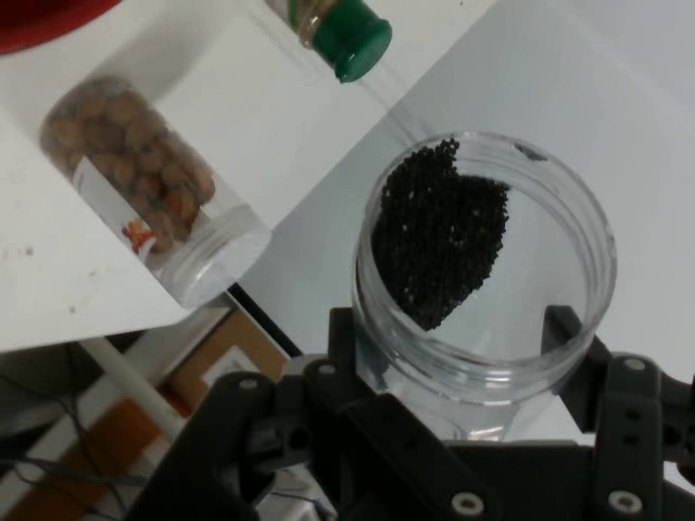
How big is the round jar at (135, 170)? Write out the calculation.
Real span: about 13.1 cm
Endpoints: (66, 96), (236, 278)
Span in the image = sqrt((236 - 66)^2 + (278 - 96)^2) = 249 px
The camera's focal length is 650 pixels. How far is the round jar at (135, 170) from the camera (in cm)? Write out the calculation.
Distance = focal length * real span / span in the image = 650 * 13.1 / 249 = 34.2 cm
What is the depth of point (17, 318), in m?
0.50
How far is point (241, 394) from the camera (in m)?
0.14
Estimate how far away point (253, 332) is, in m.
1.34
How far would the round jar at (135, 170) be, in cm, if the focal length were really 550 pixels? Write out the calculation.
Distance = focal length * real span / span in the image = 550 * 13.1 / 249 = 28.9 cm
